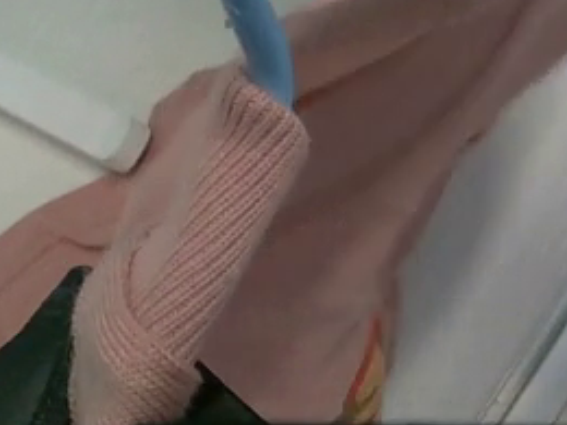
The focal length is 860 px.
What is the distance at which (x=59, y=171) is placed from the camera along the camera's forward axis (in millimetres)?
475

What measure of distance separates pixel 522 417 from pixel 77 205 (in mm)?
253

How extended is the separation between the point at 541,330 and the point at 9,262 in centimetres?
28.1

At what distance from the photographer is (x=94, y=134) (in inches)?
18.06

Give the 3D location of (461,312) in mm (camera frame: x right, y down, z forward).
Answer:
(88, 51, 455)

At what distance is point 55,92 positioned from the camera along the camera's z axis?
0.466 m

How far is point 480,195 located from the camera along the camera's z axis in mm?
466

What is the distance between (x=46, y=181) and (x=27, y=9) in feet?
0.357

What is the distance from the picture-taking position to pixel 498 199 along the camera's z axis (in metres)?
0.465

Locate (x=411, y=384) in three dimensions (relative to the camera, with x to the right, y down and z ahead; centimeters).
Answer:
(6.3, 8.7, 44.8)

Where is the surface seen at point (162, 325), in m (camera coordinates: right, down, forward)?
(-0.013, 0.012, 0.087)

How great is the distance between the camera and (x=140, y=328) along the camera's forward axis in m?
0.087

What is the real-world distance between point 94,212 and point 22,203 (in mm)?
47

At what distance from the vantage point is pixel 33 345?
106 mm

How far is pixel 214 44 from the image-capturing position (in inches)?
19.17

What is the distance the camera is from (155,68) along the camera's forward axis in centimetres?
48.5
